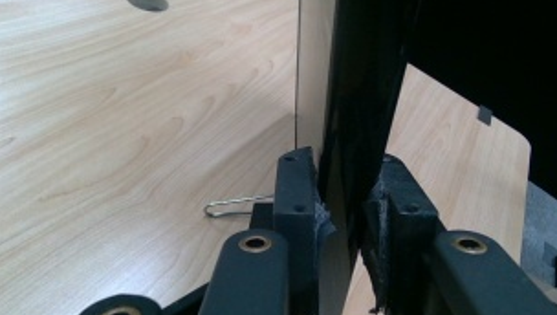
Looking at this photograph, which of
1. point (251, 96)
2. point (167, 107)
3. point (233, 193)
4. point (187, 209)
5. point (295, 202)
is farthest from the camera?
point (251, 96)

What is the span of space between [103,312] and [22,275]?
0.737ft

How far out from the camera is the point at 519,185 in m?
0.483

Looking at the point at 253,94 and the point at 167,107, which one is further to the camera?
the point at 253,94

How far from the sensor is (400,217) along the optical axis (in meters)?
0.077

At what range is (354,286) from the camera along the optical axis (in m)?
0.306

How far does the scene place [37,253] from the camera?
25.2 centimetres

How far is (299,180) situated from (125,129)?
11.30 inches

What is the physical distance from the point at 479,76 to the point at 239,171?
1.043m

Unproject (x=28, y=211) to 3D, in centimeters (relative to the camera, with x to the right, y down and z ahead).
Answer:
(-16.6, 3.6, 26.9)

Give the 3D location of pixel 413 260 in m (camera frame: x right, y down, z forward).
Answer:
(0.027, 0.021, 0.079)

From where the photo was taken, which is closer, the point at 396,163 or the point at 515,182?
the point at 396,163

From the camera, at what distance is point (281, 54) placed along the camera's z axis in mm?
511

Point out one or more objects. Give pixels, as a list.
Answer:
- small wire clip (235, 206)

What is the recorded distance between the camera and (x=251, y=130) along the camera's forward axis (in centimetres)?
39.4

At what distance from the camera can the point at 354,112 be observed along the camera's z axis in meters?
0.077

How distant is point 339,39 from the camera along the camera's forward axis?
0.072 m

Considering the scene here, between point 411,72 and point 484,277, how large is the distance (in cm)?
58.3
